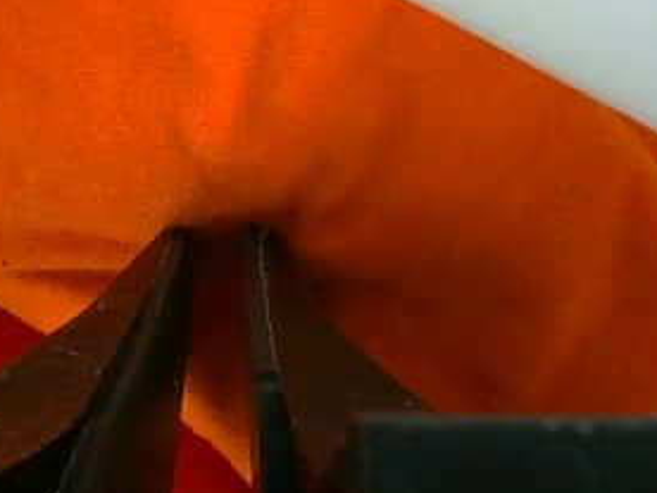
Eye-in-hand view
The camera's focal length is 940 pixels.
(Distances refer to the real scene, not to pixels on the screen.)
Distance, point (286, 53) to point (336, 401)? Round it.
2 in
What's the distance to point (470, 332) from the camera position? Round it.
5 in
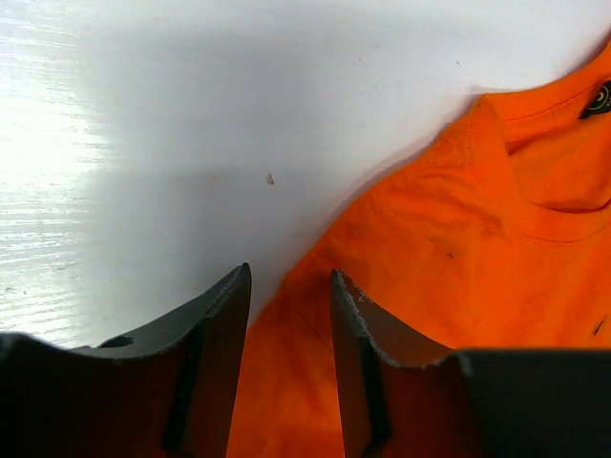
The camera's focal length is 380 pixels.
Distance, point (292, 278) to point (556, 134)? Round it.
6 in
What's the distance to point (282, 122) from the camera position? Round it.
6 in
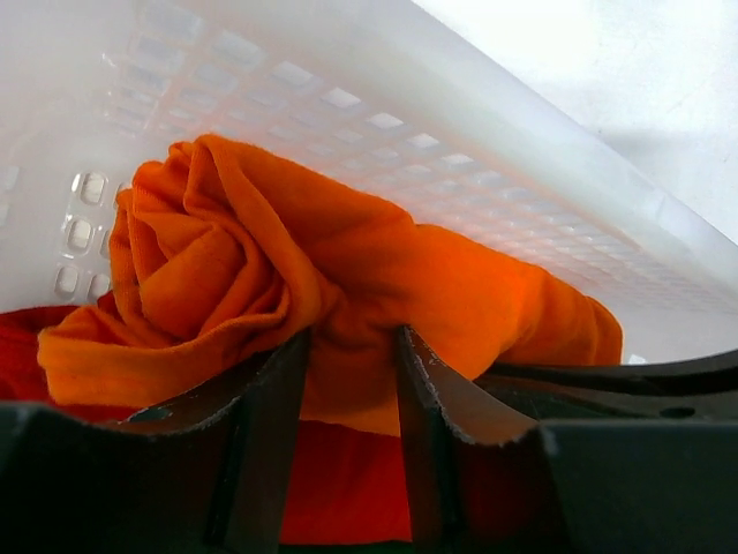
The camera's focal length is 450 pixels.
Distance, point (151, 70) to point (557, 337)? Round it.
7 in
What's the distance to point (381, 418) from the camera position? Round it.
6 in
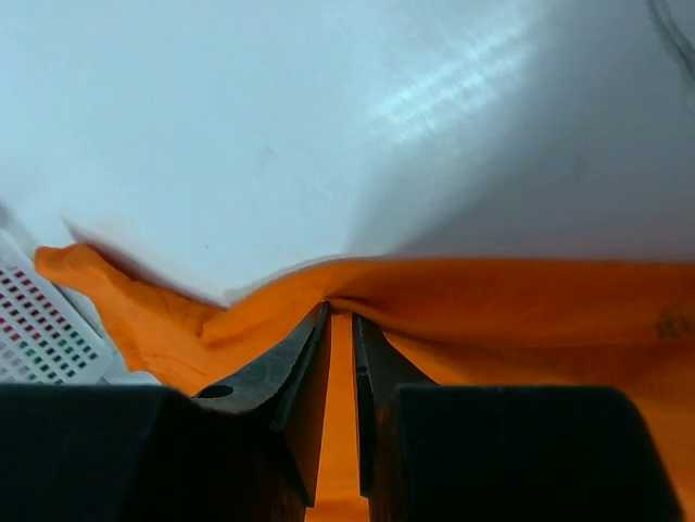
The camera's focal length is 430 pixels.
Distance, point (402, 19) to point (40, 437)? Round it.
3 in
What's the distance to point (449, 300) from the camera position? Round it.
5 in
